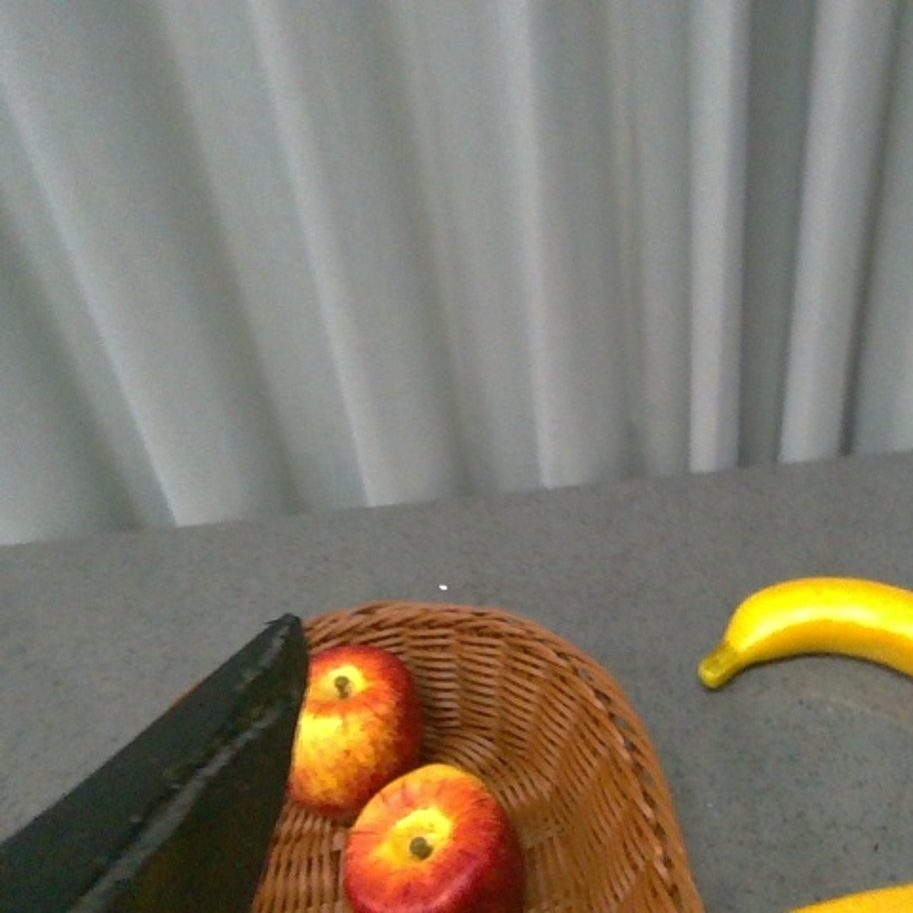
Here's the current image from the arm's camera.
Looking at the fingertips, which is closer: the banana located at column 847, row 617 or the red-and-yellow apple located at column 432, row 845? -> the red-and-yellow apple
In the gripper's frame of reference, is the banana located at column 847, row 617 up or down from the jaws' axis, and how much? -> down 21.0 cm
